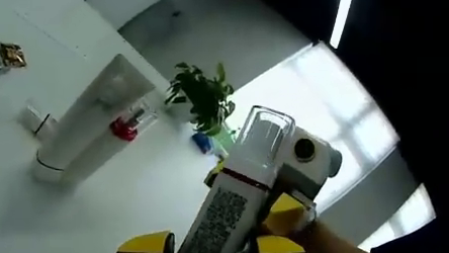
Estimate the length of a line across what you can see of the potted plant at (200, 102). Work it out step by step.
Real span ≈ 32.7 cm
Edges: (200, 69), (200, 132)
Apparent span = 132 - 69 = 63 px
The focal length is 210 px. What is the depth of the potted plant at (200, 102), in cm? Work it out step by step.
Distance from the camera = focal length * real span / apparent span = 210 * 32.7 / 63 = 109.0 cm
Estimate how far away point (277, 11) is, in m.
2.765
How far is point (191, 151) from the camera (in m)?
1.011
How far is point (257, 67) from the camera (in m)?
2.651
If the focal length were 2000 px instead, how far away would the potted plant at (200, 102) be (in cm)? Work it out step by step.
Distance from the camera = focal length * real span / apparent span = 2000 * 32.7 / 63 = 1038.1 cm
